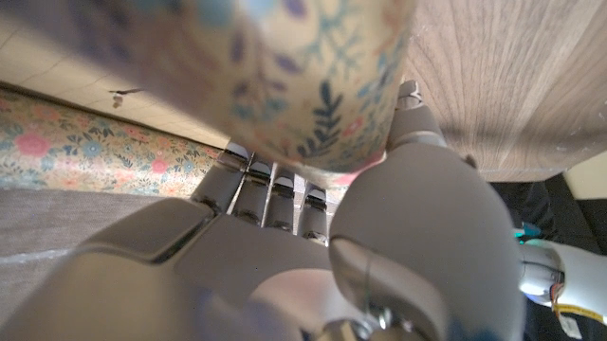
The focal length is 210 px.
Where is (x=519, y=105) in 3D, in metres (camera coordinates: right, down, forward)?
(0.147, -0.046, 0.146)

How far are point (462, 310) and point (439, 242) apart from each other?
1.3cm

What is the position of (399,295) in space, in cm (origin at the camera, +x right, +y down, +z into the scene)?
(2.1, 2.5, 4.8)

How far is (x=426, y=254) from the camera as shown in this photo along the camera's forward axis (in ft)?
0.159

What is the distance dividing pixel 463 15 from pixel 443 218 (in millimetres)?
89

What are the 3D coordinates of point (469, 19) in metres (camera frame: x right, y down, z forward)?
(0.070, -0.063, 0.091)

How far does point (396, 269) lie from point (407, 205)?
15 millimetres

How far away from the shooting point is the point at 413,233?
0.050 metres

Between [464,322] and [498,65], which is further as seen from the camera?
[498,65]

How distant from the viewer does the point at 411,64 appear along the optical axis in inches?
4.64

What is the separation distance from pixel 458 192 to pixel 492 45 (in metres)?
0.094

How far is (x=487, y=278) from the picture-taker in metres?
0.046

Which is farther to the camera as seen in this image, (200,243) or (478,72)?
(478,72)

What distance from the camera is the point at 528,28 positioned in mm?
93

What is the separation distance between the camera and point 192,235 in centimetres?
6.6

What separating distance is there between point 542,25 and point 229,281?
154 millimetres

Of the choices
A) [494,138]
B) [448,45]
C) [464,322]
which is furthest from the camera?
[494,138]

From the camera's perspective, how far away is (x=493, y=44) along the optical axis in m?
0.101

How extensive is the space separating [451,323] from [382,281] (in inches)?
0.59

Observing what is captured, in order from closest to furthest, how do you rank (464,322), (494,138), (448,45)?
(464,322) → (448,45) → (494,138)

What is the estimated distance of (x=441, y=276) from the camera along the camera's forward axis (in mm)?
47

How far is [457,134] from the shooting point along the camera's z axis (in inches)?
7.71

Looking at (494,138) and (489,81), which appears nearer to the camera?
(489,81)
